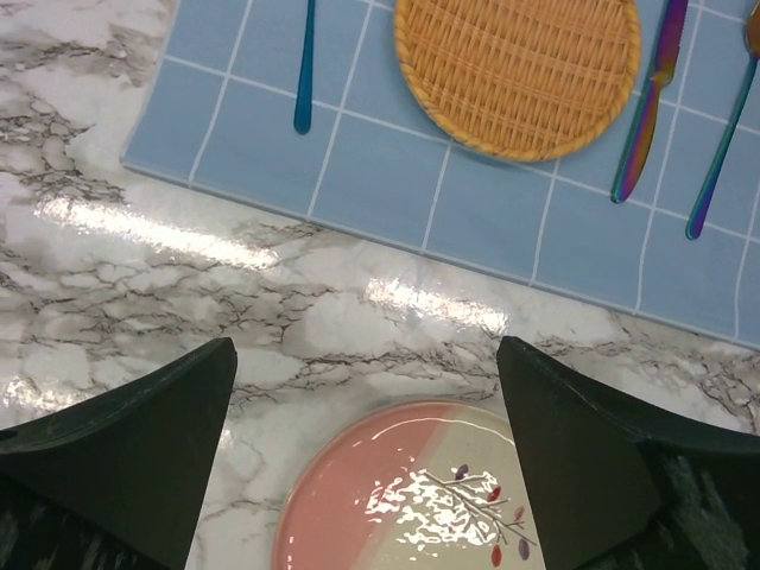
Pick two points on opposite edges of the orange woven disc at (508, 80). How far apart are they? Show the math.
Real size ≈ 16.5 cm
Endpoints: (406, 80), (634, 80)
Size in the image = 634 - 406 = 228 px
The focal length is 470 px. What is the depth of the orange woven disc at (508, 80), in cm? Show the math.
Depth = focal length * real size / size in the image = 470 * 16.5 / 228 = 34.0 cm
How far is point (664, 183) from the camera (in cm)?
35.4
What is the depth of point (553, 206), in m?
0.345
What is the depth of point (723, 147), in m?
0.359
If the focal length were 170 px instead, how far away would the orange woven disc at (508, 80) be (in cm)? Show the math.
Depth = focal length * real size / size in the image = 170 * 16.5 / 228 = 12.3 cm
